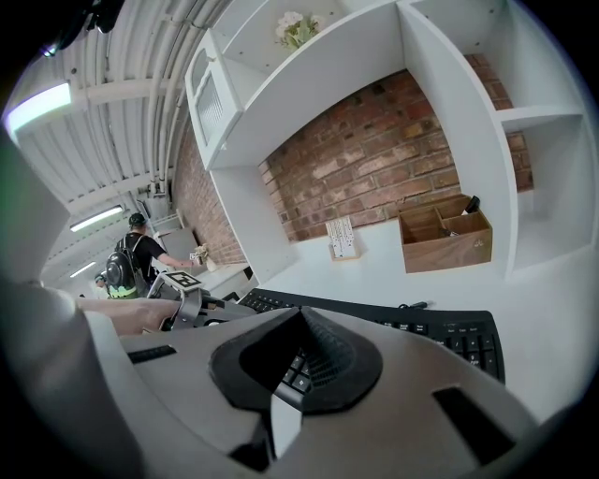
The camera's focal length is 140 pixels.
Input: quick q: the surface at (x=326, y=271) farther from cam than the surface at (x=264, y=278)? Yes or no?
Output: no
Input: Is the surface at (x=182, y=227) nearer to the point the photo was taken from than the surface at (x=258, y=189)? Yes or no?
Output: no
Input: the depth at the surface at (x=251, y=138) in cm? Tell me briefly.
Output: 41.2 cm, roughly.
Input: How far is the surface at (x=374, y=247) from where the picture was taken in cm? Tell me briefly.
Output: Estimated at 45.5 cm.
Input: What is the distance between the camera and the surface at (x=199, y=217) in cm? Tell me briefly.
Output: It's roughly 173.3 cm from the lens.
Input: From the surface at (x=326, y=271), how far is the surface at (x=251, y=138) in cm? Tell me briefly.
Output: It's about 52.6 cm.
